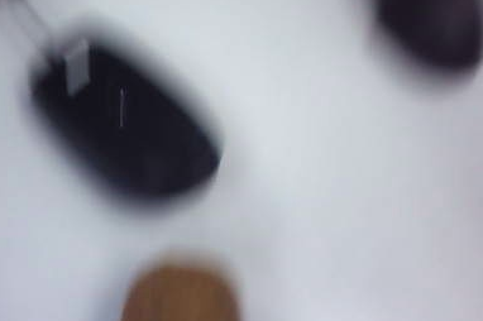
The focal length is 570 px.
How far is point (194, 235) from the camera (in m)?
0.294
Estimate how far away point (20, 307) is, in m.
0.274
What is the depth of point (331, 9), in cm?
36.5
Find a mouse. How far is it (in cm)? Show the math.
Pixel: (122, 121)
Edges: (85, 163), (161, 86)
Span in pixels = √((161 − 85)² + (163 − 86)²) = 108 px
Real span ≈ 5.5 cm
Depth = focal length × real span ÷ span in pixels = 570 × 5.5 ÷ 108 = 29.0 cm
